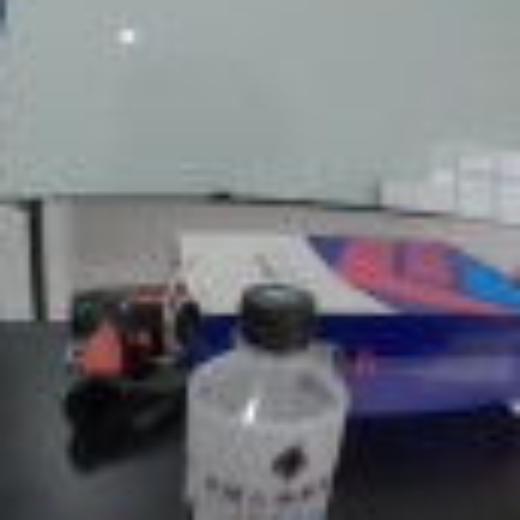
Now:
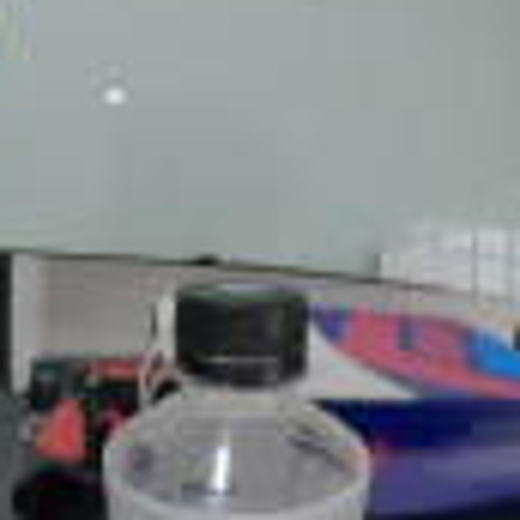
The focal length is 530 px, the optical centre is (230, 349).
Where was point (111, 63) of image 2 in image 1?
[124, 15]
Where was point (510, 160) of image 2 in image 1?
[508, 94]
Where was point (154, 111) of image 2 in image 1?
[166, 62]
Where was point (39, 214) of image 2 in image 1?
[65, 162]
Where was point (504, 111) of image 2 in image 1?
[501, 49]
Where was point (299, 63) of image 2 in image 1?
[300, 10]
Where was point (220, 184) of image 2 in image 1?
[232, 125]
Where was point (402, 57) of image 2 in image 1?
[399, 0]
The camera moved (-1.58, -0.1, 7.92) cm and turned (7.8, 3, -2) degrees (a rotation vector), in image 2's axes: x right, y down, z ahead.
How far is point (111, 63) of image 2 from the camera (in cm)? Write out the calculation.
Match in image 1: (124, 15)
Lens distortion: too large to triangulate
Estimated depth ≈ 74.6 cm
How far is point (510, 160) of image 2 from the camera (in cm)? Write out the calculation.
Match in image 1: (508, 94)
Lens distortion: too large to triangulate
Estimated depth ≈ 88.3 cm
